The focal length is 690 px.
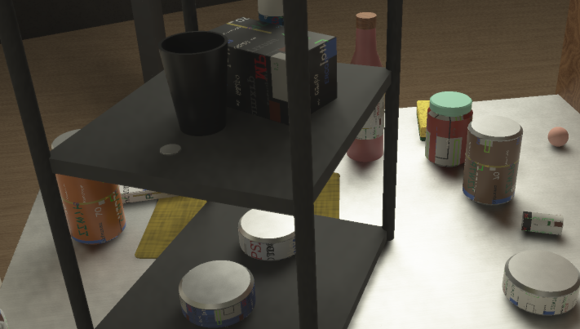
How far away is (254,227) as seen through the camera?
86.7 centimetres

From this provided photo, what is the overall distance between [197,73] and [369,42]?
449 mm

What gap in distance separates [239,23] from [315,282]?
0.308 meters

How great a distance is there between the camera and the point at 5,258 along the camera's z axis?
2056 millimetres

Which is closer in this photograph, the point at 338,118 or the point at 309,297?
the point at 309,297

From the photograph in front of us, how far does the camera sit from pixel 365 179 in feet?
3.470

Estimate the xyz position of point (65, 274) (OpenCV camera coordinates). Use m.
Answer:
(-0.229, 0.112, 0.708)

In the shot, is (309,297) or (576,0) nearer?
(309,297)

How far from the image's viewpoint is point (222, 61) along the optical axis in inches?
25.33

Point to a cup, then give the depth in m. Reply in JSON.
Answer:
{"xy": [197, 79], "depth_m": 0.636}

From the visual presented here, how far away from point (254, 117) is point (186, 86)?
0.298 feet

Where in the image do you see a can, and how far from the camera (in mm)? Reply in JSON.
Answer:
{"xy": [492, 159], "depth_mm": 938}

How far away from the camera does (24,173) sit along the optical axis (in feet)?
8.198

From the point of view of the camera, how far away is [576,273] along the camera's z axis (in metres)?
0.786

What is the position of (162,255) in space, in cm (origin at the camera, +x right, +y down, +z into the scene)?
(-16.2, 11.6, 88.2)

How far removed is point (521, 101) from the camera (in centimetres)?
127.3

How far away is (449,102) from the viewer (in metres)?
1.043

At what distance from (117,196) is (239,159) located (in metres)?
0.360

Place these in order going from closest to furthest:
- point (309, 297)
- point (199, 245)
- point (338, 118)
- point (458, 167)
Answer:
1. point (309, 297)
2. point (338, 118)
3. point (199, 245)
4. point (458, 167)

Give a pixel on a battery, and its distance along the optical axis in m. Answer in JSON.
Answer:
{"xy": [542, 223], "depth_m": 0.901}
